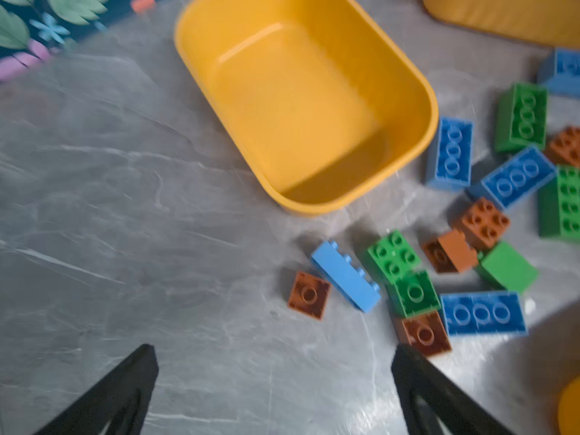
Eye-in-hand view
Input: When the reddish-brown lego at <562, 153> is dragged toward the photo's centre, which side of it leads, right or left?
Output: Left.
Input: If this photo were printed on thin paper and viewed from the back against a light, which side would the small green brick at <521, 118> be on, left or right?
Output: Left.
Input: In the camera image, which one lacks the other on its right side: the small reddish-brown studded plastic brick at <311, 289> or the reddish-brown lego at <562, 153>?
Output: The reddish-brown lego.
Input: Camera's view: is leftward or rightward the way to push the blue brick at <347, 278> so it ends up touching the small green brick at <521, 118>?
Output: Rightward.
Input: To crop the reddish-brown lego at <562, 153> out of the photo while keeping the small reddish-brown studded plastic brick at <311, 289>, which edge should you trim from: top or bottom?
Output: Top.
